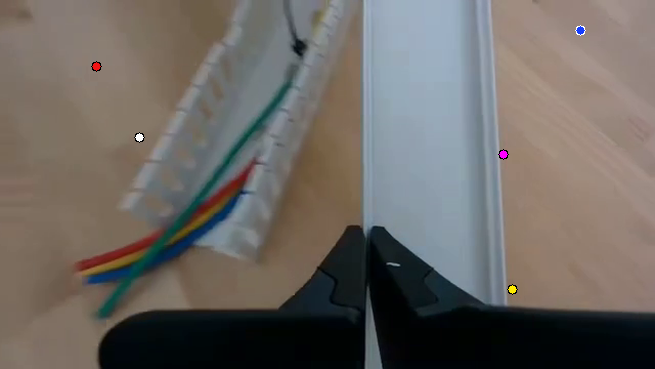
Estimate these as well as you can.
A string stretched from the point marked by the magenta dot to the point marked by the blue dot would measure 13.2 cm.
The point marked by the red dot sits 22.1 cm from the camera.
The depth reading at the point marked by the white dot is 20.3 cm.
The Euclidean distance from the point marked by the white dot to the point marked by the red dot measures 6.6 cm.
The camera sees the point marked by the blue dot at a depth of 24.7 cm.
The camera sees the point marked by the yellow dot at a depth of 17.7 cm.
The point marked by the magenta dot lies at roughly 20.6 cm from the camera.
